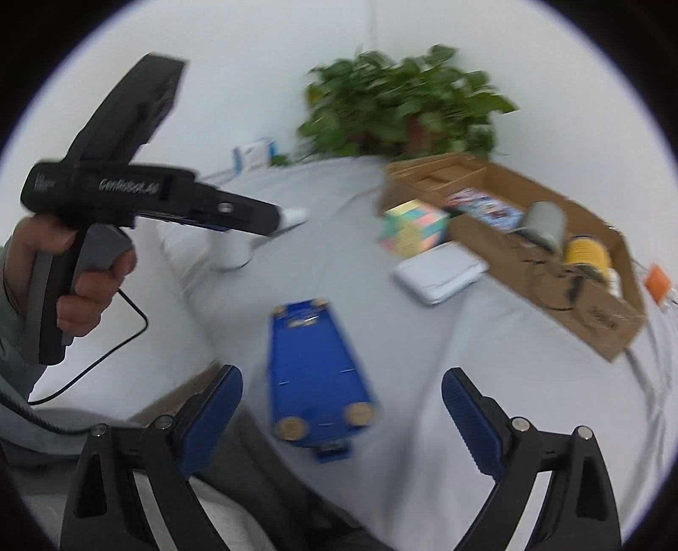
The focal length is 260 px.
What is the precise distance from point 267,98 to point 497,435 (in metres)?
0.801

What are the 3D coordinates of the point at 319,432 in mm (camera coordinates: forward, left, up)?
(137, 12, -82)

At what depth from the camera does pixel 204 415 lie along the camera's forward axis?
0.241 ft

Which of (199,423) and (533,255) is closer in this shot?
(199,423)

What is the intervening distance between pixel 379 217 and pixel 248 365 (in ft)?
1.020

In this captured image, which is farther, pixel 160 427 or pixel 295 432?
pixel 295 432

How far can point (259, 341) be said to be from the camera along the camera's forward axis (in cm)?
26.5

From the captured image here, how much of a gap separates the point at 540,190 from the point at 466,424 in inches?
21.61

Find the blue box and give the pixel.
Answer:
[315, 373]

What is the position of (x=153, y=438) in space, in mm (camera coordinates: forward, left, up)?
(56, 58, -45)

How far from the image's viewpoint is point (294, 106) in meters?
0.610

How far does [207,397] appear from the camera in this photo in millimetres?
81

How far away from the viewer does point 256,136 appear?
60.6 centimetres

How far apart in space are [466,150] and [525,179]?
0.545 feet

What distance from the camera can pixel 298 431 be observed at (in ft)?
0.447

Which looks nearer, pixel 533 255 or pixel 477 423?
pixel 477 423

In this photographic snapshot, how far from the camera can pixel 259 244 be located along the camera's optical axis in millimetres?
391

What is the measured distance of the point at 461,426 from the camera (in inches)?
3.37
